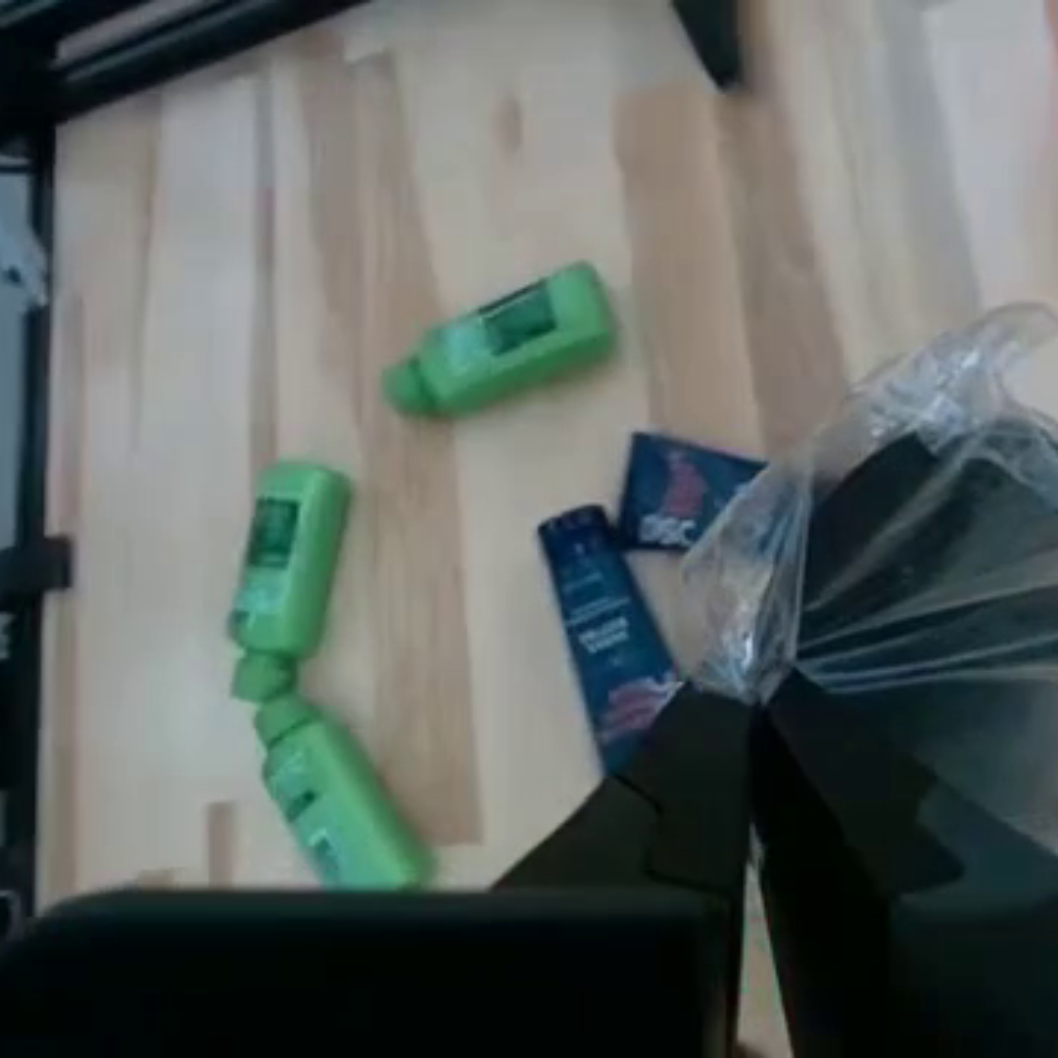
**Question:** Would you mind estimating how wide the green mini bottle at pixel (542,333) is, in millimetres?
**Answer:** 37

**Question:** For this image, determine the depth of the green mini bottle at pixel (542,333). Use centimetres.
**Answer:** 37.8

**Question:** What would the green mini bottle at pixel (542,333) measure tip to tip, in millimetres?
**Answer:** 99

